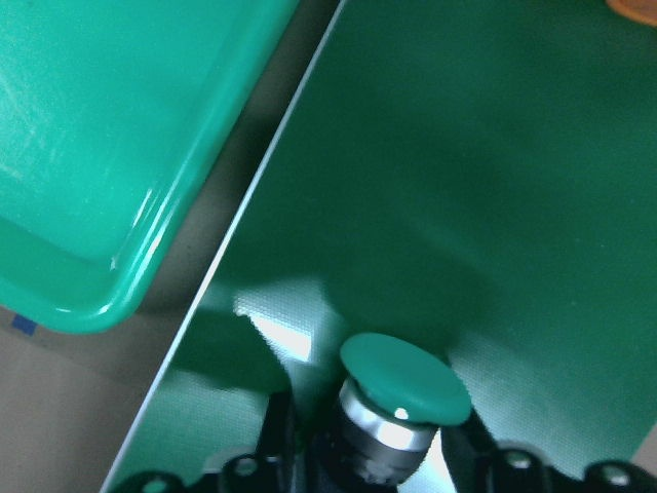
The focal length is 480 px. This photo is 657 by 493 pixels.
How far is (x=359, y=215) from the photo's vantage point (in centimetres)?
13.9

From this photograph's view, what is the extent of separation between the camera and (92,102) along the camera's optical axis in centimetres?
19.0

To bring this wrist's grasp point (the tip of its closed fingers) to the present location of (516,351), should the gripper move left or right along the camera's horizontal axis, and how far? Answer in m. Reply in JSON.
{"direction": "right", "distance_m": 0.046}

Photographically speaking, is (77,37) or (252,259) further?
(77,37)

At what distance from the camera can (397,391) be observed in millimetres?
124

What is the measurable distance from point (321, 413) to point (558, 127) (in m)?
0.110

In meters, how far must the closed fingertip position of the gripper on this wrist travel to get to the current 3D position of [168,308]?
0.104

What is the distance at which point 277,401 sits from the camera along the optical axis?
146mm

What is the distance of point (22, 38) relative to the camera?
183 millimetres

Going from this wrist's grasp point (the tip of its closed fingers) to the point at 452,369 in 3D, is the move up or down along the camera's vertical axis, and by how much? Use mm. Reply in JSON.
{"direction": "up", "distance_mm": 19}

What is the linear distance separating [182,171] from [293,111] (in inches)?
2.42

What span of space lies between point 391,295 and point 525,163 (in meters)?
0.054

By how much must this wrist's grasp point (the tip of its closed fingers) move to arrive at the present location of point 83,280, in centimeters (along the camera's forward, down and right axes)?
(3.7, -4.3, -11.4)

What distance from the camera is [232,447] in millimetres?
151

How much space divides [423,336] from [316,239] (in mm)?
45

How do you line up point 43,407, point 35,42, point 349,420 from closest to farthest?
point 349,420 < point 35,42 < point 43,407

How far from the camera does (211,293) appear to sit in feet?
0.464

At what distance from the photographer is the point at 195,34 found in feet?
0.609

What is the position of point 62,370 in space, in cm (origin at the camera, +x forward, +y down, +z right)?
(21.7, 5.6, -12.2)

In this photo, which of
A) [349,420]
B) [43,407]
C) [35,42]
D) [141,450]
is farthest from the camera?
[43,407]

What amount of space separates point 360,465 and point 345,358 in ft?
0.092

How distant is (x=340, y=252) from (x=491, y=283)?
0.153 feet

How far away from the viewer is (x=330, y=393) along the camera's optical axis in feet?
0.490

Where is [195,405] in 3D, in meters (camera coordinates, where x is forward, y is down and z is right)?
(0.148, 0.049, -0.042)

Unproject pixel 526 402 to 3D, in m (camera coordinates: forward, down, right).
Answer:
(0.152, 0.049, 0.062)

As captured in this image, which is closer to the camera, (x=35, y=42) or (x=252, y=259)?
(x=252, y=259)
